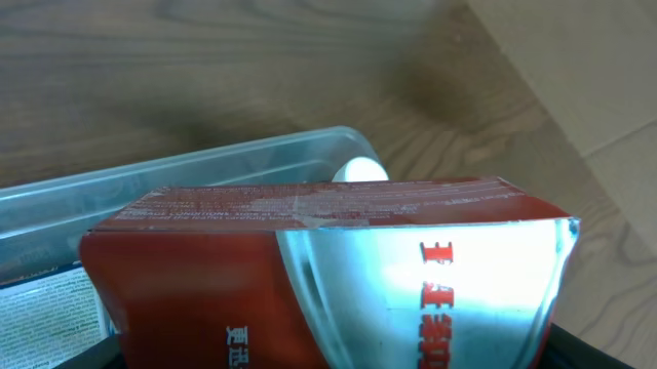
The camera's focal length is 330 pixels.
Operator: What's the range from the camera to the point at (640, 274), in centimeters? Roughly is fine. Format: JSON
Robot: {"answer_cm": 47}
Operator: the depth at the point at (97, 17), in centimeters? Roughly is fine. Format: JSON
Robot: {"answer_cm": 29}
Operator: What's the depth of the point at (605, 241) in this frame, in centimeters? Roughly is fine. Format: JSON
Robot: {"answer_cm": 47}
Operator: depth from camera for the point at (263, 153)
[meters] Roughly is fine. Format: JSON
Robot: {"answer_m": 0.20}
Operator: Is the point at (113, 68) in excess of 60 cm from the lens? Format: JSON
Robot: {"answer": false}
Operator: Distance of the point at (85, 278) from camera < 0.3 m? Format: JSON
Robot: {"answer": true}
